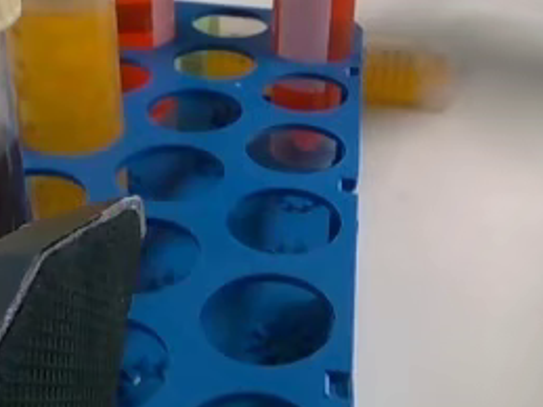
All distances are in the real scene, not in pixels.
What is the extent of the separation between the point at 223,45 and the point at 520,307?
13.5 cm

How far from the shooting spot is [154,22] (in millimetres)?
289

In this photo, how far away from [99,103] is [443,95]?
179 millimetres

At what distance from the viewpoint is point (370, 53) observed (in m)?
0.352

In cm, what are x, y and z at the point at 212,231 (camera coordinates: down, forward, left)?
(0.7, 19.8, 1.3)

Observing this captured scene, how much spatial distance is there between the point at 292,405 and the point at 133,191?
0.095m

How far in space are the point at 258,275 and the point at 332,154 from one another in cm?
6.7

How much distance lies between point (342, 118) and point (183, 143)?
0.049 meters

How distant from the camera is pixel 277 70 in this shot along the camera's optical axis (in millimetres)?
278

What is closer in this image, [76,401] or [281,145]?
[76,401]

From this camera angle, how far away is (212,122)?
10.49 inches

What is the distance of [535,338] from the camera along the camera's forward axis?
0.774 ft

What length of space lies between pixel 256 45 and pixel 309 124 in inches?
2.46

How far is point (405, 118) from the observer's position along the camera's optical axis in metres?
0.341

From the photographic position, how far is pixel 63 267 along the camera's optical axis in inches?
3.17

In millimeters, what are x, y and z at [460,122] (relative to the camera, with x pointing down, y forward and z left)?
(-34, 339, -79)

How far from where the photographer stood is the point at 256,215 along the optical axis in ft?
0.705

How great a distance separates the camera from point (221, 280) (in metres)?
0.184

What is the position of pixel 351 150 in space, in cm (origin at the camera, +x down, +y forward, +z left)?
(-1.5, 23.1, -2.3)
